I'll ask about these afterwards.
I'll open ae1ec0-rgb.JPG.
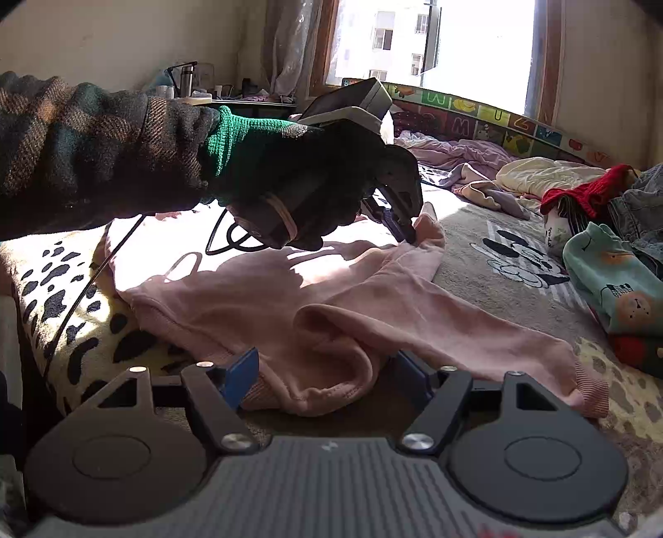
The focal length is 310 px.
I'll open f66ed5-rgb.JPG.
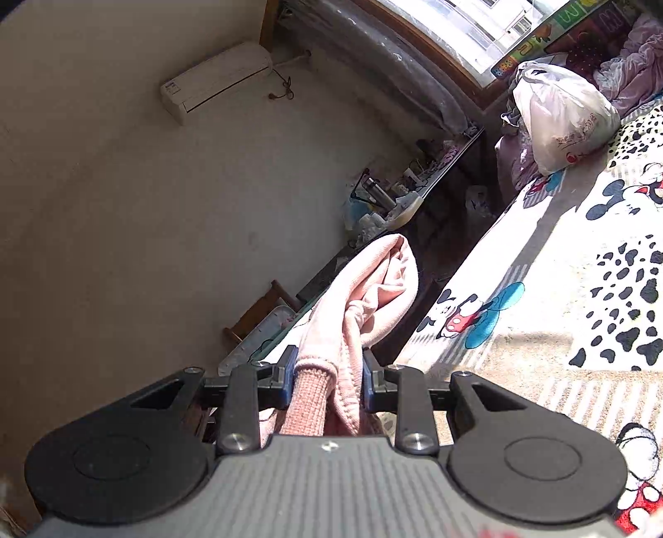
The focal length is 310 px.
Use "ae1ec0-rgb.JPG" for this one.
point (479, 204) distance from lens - 73.1cm
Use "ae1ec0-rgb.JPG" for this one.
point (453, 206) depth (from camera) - 64.9cm
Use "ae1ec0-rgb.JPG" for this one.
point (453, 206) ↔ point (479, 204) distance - 14.5cm
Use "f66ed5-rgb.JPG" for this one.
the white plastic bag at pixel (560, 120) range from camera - 67.4cm
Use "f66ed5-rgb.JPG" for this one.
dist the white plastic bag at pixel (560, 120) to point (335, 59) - 169.6cm
